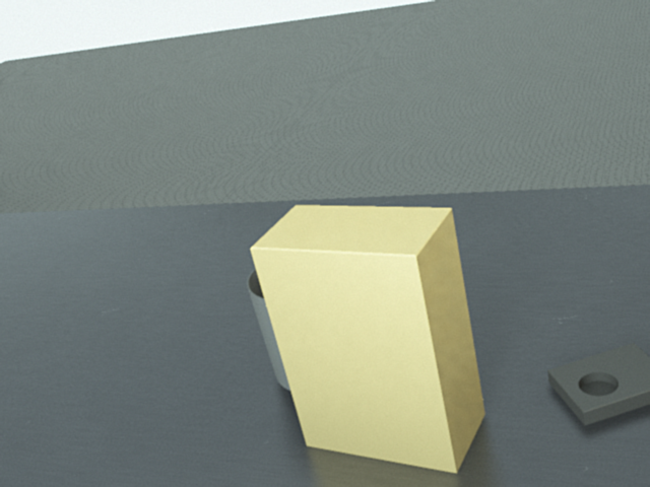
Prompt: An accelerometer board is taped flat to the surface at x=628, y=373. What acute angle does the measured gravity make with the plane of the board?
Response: 90 deg

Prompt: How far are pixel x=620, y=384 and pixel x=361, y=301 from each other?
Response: 18.6 centimetres

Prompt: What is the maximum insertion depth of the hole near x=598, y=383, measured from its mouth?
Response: 0.7 centimetres

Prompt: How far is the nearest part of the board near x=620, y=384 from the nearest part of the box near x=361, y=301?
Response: 5.1 centimetres

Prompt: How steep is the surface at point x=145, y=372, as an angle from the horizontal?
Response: 0 deg

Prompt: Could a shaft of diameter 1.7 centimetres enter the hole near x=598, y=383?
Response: Yes

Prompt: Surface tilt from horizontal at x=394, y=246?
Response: 0 deg

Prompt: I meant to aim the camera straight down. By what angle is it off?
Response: 64 deg

